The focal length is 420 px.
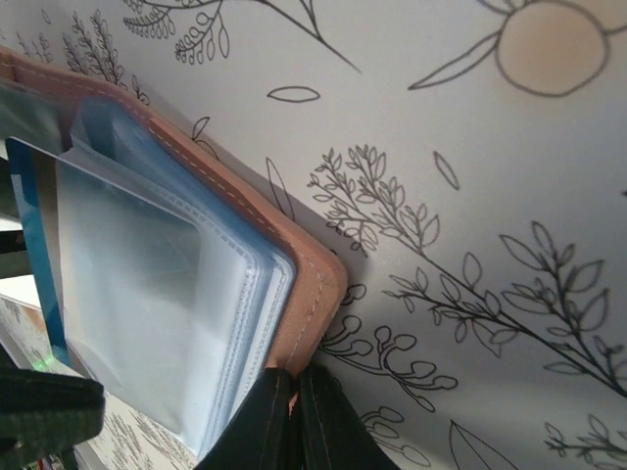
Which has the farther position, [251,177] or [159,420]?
[159,420]

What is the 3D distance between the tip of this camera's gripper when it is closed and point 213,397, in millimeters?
28

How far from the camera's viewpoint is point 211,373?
0.104m

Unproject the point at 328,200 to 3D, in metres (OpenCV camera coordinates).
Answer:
(0.003, -0.006, 0.073)

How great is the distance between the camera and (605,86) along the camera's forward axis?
0.145 feet

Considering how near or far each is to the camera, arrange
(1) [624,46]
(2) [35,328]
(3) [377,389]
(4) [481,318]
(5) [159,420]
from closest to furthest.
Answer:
(1) [624,46] → (4) [481,318] → (3) [377,389] → (5) [159,420] → (2) [35,328]

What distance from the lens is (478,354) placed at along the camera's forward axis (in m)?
0.066

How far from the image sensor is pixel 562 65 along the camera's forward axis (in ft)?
0.150

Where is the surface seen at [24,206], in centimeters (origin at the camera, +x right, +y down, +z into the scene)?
(-7.3, -0.7, 10.2)

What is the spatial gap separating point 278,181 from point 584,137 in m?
0.048

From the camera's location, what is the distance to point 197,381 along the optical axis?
0.359 ft

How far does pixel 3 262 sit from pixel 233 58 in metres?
0.095

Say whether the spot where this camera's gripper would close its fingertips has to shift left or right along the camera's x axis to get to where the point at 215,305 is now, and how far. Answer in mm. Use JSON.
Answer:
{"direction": "left", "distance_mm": 19}

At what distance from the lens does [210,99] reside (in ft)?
0.269

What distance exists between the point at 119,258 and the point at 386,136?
75mm

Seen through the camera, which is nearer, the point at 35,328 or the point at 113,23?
the point at 113,23

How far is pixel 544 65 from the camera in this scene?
47 millimetres

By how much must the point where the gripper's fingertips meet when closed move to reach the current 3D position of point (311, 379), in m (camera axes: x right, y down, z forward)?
(0.002, -0.006, -0.011)

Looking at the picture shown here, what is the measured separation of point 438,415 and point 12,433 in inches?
3.09

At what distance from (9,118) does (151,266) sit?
0.165 ft

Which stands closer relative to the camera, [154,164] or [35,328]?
[154,164]

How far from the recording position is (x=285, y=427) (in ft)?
0.236

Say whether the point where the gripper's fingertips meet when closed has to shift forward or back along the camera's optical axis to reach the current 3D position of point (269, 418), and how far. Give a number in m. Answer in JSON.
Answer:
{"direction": "back", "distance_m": 0.028}

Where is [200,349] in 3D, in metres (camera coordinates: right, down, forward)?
(-0.028, 0.028, 0.102)

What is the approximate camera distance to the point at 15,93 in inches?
3.79

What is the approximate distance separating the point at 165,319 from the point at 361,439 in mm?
63

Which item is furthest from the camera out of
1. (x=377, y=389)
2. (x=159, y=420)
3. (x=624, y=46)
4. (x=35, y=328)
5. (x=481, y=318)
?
(x=35, y=328)
